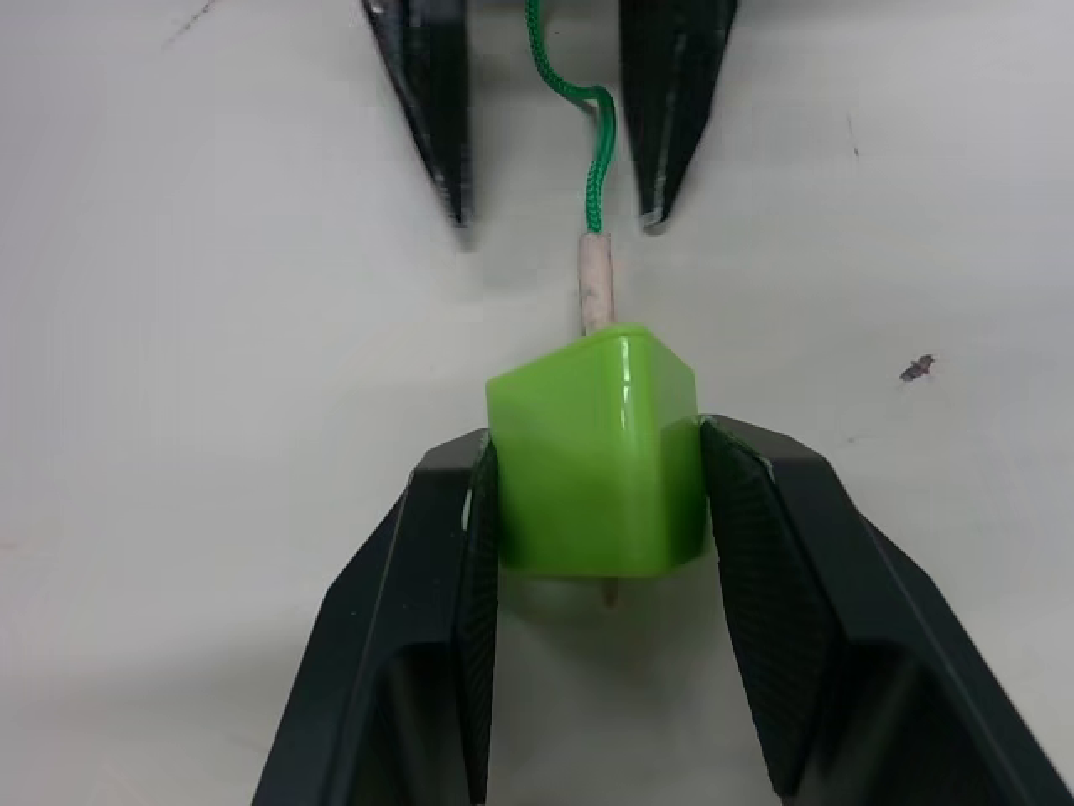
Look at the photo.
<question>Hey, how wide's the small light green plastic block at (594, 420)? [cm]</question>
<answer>2.8cm</answer>
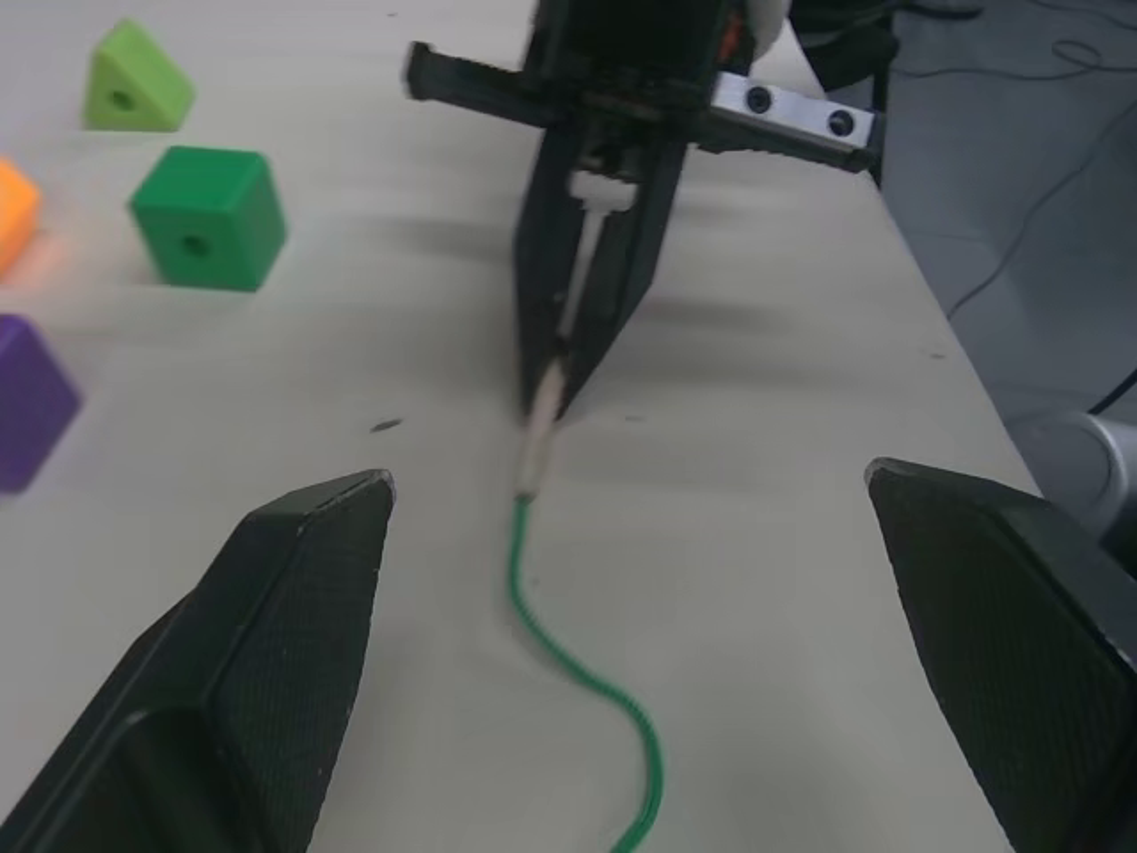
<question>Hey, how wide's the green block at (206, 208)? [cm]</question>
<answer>4.1cm</answer>
